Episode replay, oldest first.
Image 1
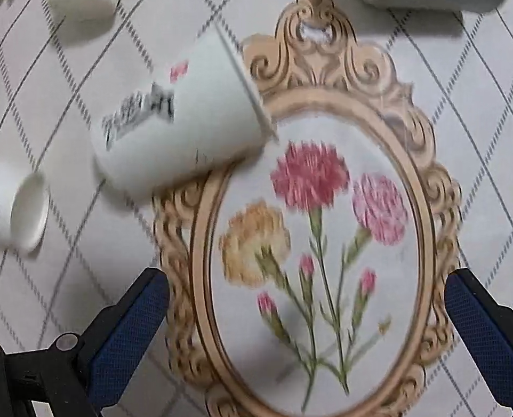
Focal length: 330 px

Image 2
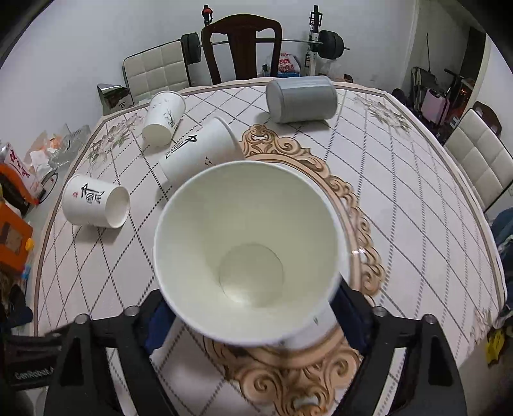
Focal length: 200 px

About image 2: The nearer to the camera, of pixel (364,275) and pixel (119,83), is pixel (364,275).
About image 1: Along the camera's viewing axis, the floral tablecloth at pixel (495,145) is 20.1 centimeters out.
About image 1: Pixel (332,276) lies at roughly 20.4 centimeters from the camera.
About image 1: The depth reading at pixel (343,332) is 20.7 centimeters.
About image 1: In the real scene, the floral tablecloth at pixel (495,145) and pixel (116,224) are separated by 27.9 centimeters, point to point.
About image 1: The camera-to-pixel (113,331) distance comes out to 8.0 centimeters.
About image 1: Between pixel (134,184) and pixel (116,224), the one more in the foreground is pixel (134,184).
